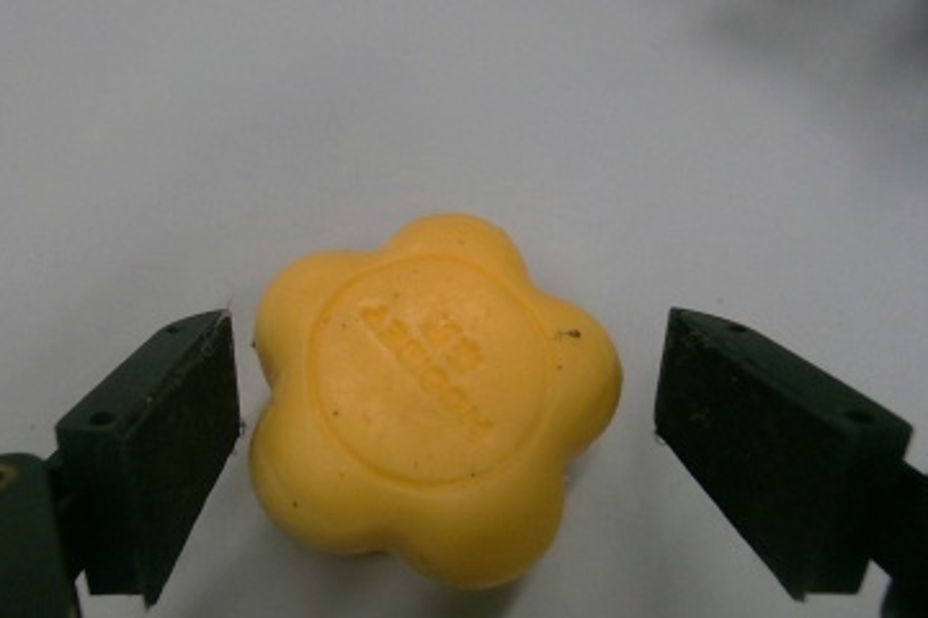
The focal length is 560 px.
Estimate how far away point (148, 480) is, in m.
0.068
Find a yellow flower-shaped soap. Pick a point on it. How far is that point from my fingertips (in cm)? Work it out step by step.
Where the fingertips would meet: at (437, 346), depth: about 11.4 cm
Yellow flower-shaped soap: at (434, 395), depth: about 8.5 cm
Forward = object depth - fingertip depth = 8.5 - 11.4 = -2.9 cm
Right of the fingertips: about -0.3 cm
Down from the fingertips: about 0.6 cm
Distance = sqrt(forward^2 + right^2 + down^2) = sqrt((-2.9)^2 + (-0.3)^2 + 0.6^2) = 3.0 cm
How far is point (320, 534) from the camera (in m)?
0.083
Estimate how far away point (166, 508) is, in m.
0.072
